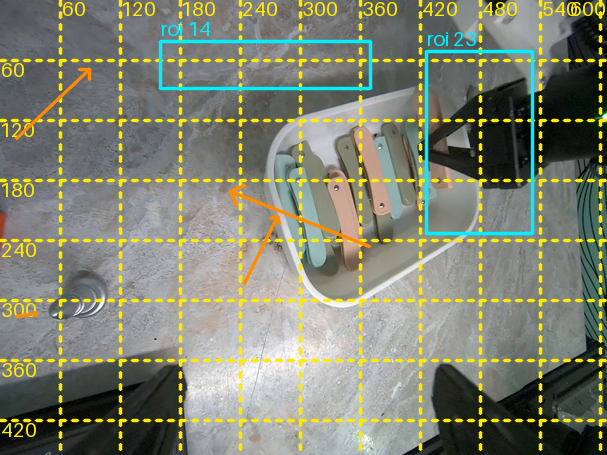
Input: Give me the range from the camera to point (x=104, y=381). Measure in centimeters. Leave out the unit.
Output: 21.1
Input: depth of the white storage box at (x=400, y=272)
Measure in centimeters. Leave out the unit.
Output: 24.9
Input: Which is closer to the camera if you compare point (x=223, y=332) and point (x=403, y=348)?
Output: point (x=223, y=332)
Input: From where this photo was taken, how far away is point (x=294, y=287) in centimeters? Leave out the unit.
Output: 27.8
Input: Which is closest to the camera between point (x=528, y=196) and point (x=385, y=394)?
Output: point (x=385, y=394)
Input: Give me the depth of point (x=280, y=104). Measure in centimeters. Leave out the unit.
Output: 27.7
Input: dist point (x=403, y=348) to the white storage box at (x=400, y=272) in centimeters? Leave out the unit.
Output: 14.2
